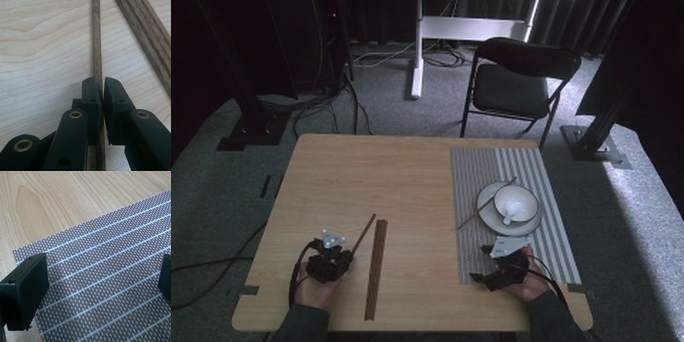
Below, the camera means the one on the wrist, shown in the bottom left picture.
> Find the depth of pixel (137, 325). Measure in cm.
about 9 cm
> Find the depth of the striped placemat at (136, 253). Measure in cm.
about 11 cm
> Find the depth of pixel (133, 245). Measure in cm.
about 12 cm
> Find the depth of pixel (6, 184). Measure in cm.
about 15 cm
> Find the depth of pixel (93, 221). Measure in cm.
about 13 cm
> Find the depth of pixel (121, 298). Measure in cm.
about 10 cm
